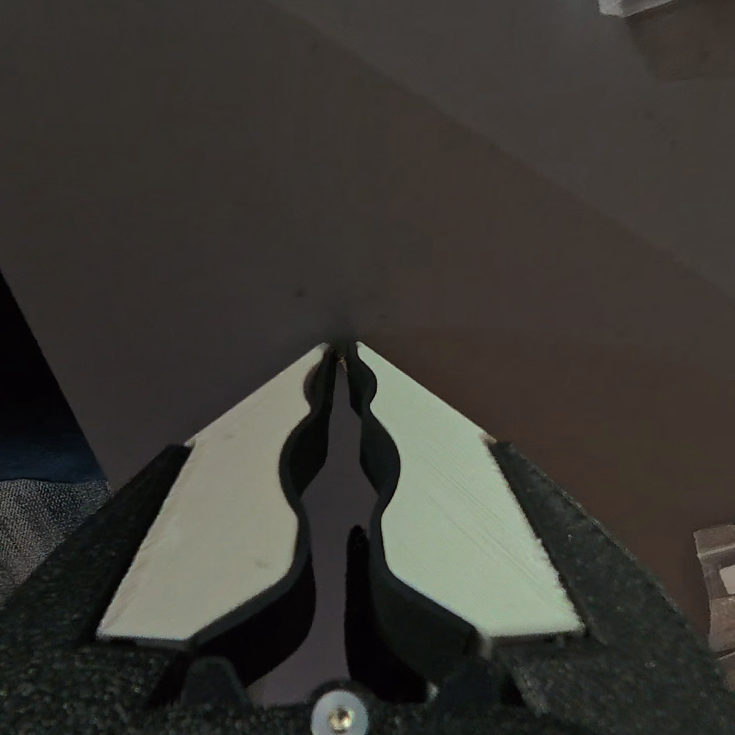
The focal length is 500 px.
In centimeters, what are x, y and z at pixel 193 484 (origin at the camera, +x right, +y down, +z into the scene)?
(-3.0, 2.0, 8.4)

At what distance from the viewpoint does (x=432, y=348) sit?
0.514 ft

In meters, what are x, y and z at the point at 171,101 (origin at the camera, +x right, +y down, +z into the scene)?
(-0.051, -0.068, 0.133)

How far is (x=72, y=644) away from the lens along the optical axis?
0.192ft

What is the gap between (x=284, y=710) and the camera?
0.051 meters

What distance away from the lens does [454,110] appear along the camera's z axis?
0.449 feet

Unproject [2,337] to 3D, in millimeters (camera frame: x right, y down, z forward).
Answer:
(-210, -17, 282)

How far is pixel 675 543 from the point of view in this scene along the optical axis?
18.4 cm

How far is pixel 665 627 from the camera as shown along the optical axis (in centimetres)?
6.4

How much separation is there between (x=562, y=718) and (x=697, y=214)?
0.468ft

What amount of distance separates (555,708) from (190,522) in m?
0.055

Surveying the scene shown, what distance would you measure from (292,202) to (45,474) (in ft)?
1.025

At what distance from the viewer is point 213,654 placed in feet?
0.197

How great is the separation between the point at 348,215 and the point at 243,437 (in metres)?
0.076

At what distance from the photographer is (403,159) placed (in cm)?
14.0

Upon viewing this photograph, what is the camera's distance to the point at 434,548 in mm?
73
